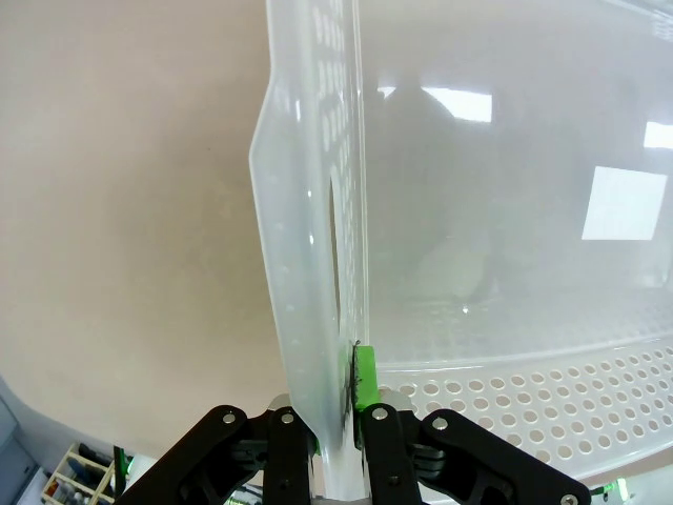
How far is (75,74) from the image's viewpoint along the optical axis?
15.5 cm

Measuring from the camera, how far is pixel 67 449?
246.3 centimetres

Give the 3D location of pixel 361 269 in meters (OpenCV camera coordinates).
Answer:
(0.012, 0.006, 0.181)

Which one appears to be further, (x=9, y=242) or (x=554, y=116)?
(x=9, y=242)

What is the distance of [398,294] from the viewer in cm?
19.1

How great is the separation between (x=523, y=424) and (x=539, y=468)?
4.15 inches

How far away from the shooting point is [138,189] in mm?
184

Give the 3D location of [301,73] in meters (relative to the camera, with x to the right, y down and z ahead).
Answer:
(-0.007, -0.036, 0.068)

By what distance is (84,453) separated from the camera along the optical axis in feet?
7.864

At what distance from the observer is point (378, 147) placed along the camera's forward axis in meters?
0.156

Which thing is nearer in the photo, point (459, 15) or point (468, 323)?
point (459, 15)

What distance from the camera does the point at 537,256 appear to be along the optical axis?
178 mm

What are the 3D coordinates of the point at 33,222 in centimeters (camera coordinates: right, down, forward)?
(-21.3, -2.4, 20.7)

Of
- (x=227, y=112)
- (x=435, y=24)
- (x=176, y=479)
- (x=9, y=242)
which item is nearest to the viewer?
(x=176, y=479)

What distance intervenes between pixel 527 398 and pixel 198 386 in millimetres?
218

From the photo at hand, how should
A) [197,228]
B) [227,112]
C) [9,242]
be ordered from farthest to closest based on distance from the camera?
[9,242]
[197,228]
[227,112]

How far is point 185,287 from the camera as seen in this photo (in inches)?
8.31

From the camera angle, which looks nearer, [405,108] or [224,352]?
[405,108]

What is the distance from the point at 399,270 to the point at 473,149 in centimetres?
6.8

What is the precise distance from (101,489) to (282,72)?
3231mm

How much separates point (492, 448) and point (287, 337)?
0.060m

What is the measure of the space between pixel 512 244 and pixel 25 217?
1.019ft

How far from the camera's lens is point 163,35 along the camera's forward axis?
144mm
